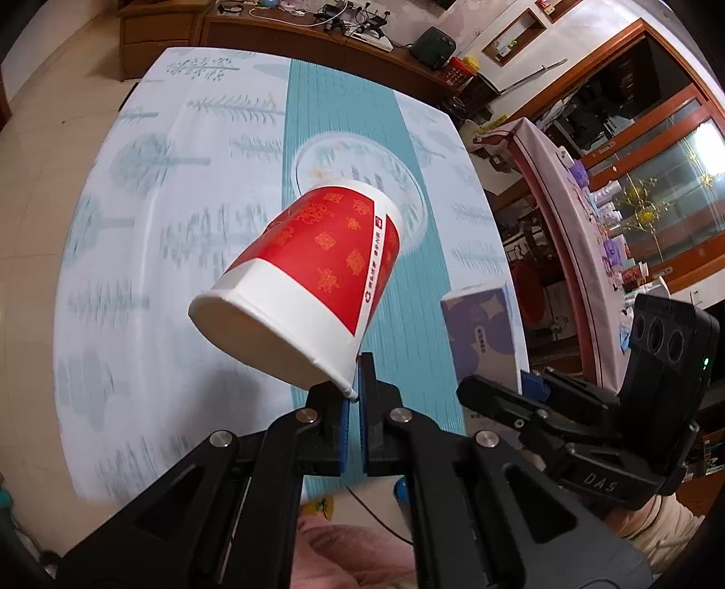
Which is further off, the red-and-white paper cup located at 313,281 or the tablecloth located at 190,190?
=> tablecloth
The point at 427,273 — depth (millimetres)? Digits only.
=> 352
i need the depth for the point at 396,175
Report lengths in millimetres. Digits only.
=> 386
distance camera the point at 210,317
Report lengths in millimetres. Digits only.
=> 91
